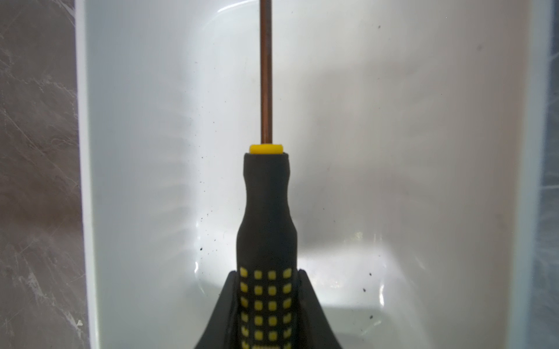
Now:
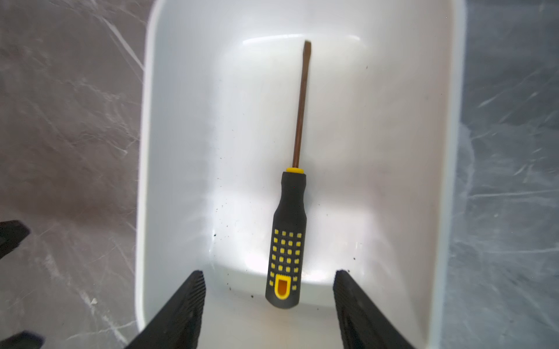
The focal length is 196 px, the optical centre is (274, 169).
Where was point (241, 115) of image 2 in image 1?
[223, 103]
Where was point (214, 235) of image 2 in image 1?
[200, 249]
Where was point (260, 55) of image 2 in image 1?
[241, 26]
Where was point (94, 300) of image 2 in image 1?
[80, 322]
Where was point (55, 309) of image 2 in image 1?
[42, 331]
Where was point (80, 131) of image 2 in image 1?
[49, 136]
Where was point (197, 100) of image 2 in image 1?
[165, 87]
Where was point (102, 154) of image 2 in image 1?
[74, 161]
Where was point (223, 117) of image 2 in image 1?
[201, 108]
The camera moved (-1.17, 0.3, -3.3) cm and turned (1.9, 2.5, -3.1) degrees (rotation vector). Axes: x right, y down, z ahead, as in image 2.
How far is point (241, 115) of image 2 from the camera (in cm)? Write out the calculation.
Match in image 1: (223, 103)
Lens distortion: small
Corrected for the turn = (223, 103) rotated by (-1.9, -2.5, 3.1) degrees = (218, 107)
Disparity in x = 218 - 241 = -23 px
Pixels from centre = 218 - 274 = -56 px
Depth = (focal length · move right - pixels from centre · move ahead) / disparity = (196 · (-1.17) - (-56) · (-3.3)) / (-23) = (-229.32 - 184.8) / (-23) = -414.12 / (-23) = 18.0 cm
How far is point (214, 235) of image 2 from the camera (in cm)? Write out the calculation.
Match in image 1: (200, 249)
Lens distortion: small
Corrected for the turn = (200, 249) rotated by (-1.9, -2.5, 3.1) degrees = (184, 254)
Disparity in x = 184 - 214 = -30 px
Pixels from centre = 184 - 274 = -90 px
Depth = (focal length · move right - pixels from centre · move ahead) / disparity = (196 · (-1.17) - (-90) · (-3.3)) / (-30) = (-229.32 - 297) / (-30) = -526.32 / (-30) = 17.5 cm
